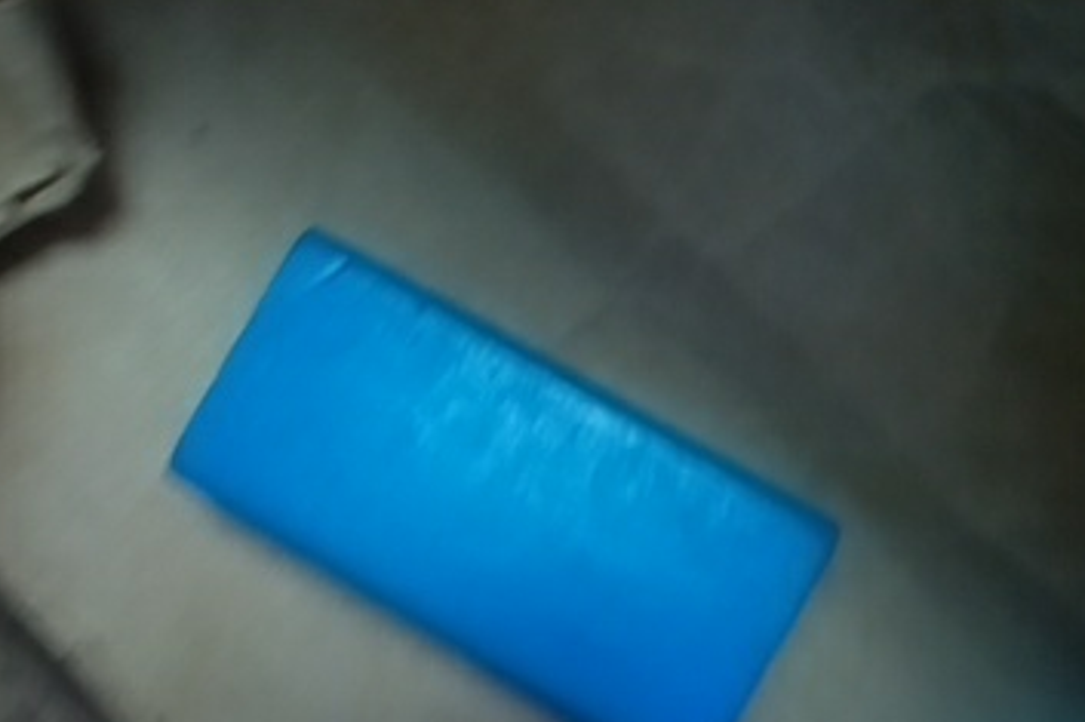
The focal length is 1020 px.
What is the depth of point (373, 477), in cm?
9.8
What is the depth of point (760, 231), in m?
0.11
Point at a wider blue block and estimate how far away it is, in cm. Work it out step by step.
Position in the image: (502, 502)
Edges: (231, 350), (767, 663)
Size in the image = √((767 − 231)² + (663 − 350)²) = 621 px
Actual size ≈ 6.0 cm
Distance = focal length × actual size ÷ size in the image = 1020 × 6.0 ÷ 621 = 9.9 cm
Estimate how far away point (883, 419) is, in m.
0.11
